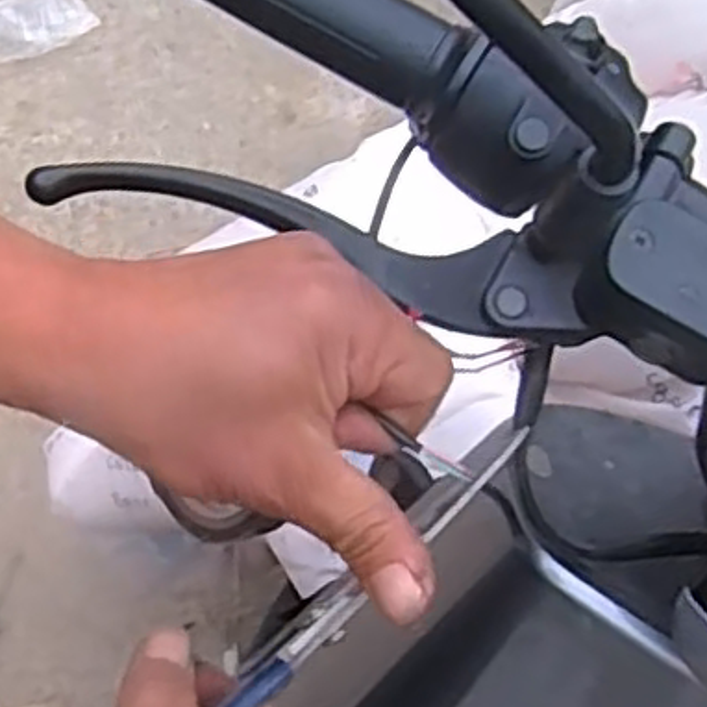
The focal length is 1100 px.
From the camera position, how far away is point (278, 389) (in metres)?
0.31

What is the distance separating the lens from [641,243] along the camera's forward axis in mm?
330

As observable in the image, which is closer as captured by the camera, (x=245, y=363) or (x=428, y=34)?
(x=245, y=363)

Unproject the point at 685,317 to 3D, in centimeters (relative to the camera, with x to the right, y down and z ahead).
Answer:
(9.4, -1.1, 32.6)

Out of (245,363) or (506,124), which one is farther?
(506,124)

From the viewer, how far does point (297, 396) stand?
314 mm

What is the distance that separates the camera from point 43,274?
1.012 ft

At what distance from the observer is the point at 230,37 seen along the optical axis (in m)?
1.52

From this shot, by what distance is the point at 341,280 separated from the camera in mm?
322

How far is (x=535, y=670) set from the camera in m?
0.86

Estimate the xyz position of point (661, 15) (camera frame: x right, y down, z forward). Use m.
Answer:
(0.225, -0.249, 0.814)

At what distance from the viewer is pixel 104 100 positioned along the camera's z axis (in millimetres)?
1505

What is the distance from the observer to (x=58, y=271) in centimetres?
31.2

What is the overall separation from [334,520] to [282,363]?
5.1 centimetres

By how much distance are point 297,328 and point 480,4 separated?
0.339 feet

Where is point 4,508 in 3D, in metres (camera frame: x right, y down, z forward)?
(-0.417, 0.185, 1.295)

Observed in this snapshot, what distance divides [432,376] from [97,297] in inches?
4.07

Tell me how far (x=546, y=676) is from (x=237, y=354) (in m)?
0.62

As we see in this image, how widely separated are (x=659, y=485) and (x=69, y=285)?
0.30 meters

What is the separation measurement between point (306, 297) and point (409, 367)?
0.04 m
